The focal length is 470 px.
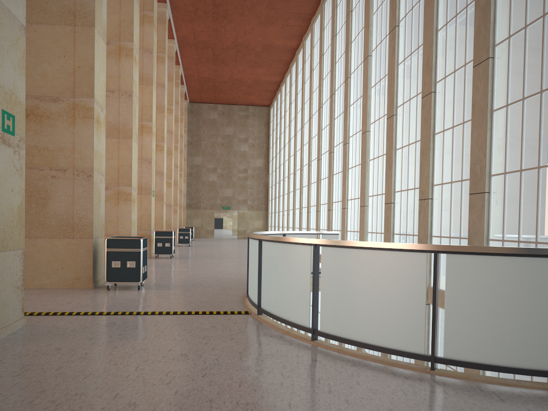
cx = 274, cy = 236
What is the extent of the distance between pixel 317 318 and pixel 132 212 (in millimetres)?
14698

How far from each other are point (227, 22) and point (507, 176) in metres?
30.1

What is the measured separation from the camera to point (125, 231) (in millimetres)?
20529

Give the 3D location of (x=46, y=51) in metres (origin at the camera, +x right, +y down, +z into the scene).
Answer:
(-6.60, -5.38, 13.73)

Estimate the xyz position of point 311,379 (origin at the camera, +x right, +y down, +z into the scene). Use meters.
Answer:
(0.48, 1.86, 6.17)

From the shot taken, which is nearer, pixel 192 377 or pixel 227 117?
pixel 192 377

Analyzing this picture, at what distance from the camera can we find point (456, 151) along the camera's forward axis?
46.7 ft

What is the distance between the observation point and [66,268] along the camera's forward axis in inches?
549

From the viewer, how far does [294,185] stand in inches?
1659

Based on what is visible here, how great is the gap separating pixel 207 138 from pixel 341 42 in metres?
35.7

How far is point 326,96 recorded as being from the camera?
3093cm

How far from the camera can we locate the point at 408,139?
17788 mm

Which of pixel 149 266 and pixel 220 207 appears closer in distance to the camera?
pixel 149 266

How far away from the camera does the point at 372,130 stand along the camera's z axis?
21.8 meters

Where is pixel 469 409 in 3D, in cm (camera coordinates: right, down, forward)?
(216, 191, 523)

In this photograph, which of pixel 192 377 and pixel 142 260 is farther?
pixel 142 260

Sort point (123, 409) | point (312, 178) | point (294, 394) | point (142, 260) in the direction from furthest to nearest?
point (312, 178) > point (142, 260) > point (294, 394) > point (123, 409)

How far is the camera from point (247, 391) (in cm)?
567

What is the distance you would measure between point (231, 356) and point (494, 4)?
1133 cm

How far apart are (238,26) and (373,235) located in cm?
2358

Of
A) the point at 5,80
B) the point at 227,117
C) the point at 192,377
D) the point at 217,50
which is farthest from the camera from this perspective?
the point at 227,117

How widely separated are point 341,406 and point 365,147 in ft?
60.8

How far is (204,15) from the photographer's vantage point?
1377 inches
